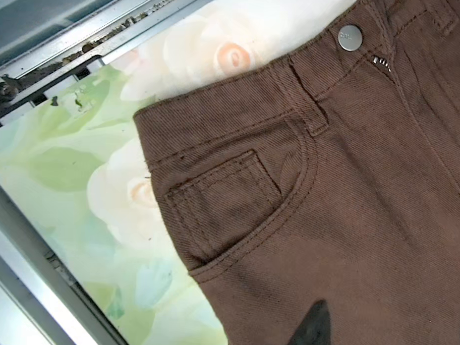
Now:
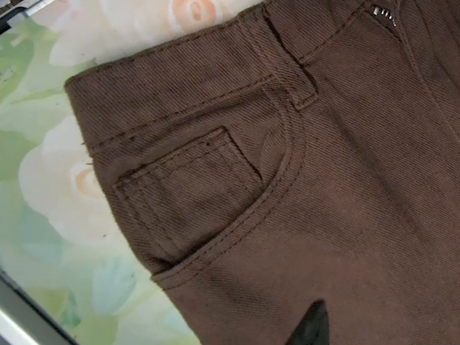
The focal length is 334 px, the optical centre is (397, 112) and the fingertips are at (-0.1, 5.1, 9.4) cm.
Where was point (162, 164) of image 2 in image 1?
[203, 178]
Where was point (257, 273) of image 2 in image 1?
[273, 272]
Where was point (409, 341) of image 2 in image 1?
[401, 336]
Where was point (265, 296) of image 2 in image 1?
[280, 293]
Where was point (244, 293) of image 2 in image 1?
[263, 289]
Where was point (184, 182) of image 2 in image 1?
[220, 193]
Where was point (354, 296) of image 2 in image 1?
[354, 294]
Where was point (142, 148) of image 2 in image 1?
[189, 165]
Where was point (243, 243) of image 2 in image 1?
[264, 245]
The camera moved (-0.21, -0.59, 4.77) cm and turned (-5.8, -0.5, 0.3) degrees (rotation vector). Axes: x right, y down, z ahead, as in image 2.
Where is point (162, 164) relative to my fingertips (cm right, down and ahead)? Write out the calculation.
Match in image 1: (203, 178)
Lens distortion: small
Without the rotation = (203, 178) rotated by (5.8, 0.5, -0.3) degrees = (210, 144)
Disparity in x = 210 - 162 = 48 px
Pixels from centre = 210 - 397 = -187 px
Depth = (focal length · move right - pixels from centre · move ahead) / disparity = (334 · (-0.21) - (-187) · 4.77) / 48 = (-70.14 - (-891.99)) / 48 = 821.85 / 48 = 17.1 cm
Right of the camera ≈ -12.0 cm
Down from the camera ≈ 2.4 cm
From the fingertips = (right, down, depth) - fingertips = (-12.0, 2.4, 17.1) - (-0.1, 5.1, 9.4) = (-11.9, -2.7, 7.7) cm
Is that point where the fingertips would close? no
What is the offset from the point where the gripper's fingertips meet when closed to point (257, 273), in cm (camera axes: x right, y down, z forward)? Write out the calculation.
Match in image 1: (273, 272)
Lens distortion: small
Without the rotation = (273, 272) rotated by (5.8, 0.5, -0.3) degrees = (282, 232)
Disparity in y = 232 - 273 = -41 px
Pixels from centre = 232 - 112 = 120 px
Depth = (focal length · move down - pixels from centre · move ahead) / disparity = (334 · (-0.59) - 120 · 4.77) / (-41) = (-197.06 - 572.4) / (-41) = -769.46 / (-41) = 18.8 cm
Right of the camera ≈ -7.9 cm
Down from the camera ≈ 8.4 cm
From the fingertips = (right, down, depth) - fingertips = (-7.9, 8.4, 18.8) - (-0.1, 5.1, 9.4) = (-7.8, 3.3, 9.4) cm
Is that point where the fingertips would close? no
